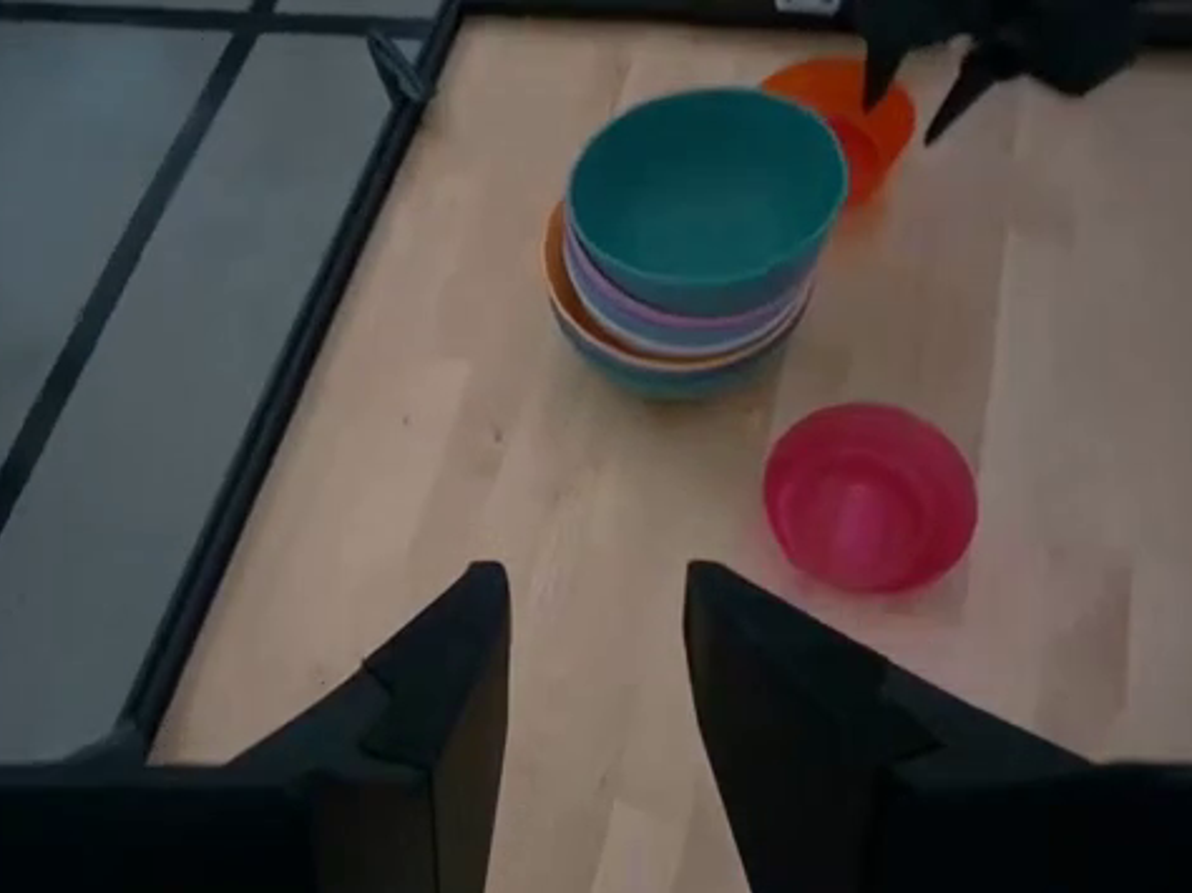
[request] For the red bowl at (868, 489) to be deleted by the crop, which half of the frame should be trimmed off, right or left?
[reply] Right
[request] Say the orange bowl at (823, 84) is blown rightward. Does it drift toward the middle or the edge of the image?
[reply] The edge
